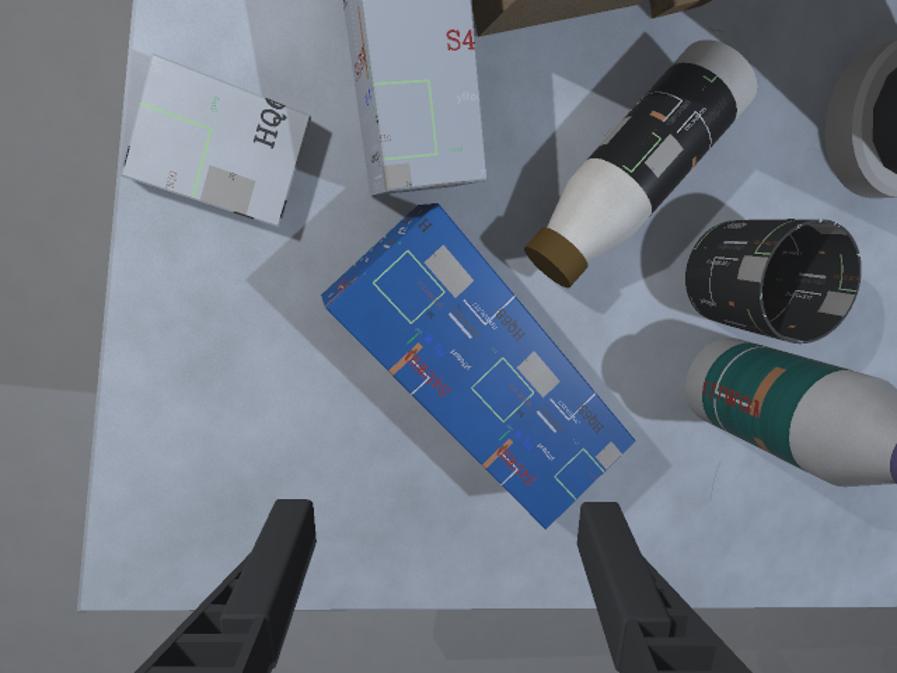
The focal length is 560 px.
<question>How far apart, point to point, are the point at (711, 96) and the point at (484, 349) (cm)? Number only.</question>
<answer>16</answer>
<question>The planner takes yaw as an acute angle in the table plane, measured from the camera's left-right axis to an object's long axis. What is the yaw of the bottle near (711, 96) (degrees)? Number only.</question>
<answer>46</answer>
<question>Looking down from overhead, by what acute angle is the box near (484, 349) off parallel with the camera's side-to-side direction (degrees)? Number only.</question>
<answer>49</answer>
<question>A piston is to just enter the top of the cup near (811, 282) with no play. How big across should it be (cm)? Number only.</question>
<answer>6</answer>
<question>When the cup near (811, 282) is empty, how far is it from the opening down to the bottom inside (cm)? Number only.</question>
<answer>5</answer>
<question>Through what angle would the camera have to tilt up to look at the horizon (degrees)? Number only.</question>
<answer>71</answer>
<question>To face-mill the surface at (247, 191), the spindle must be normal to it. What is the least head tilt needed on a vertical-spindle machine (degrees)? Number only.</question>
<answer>0</answer>
